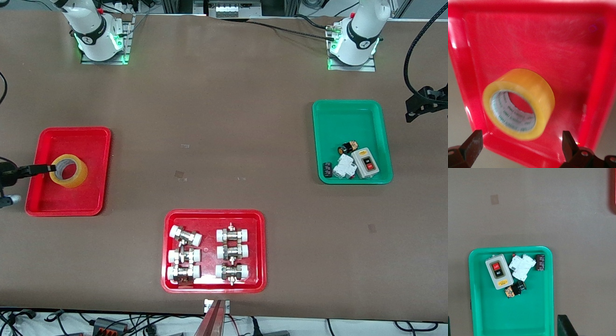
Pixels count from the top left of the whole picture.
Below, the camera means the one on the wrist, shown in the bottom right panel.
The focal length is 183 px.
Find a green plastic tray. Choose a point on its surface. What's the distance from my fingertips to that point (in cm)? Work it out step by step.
Where the fingertips would meet: at (504, 319), depth ~ 16.4 cm
Green plastic tray: at (482, 324), depth ~ 62.0 cm
Ahead = object depth - fingertip depth = 62.0 - 16.4 = 45.6 cm
Right of the fingertips ~ -10.5 cm
Down from the fingertips ~ 19.0 cm
Straight-line distance = sqrt(ahead**2 + right**2 + down**2) = sqrt(45.6**2 + (-10.5)**2 + 19.0**2) = 50.5 cm
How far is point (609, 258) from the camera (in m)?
0.601
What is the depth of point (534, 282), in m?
0.604
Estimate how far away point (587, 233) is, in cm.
59.1
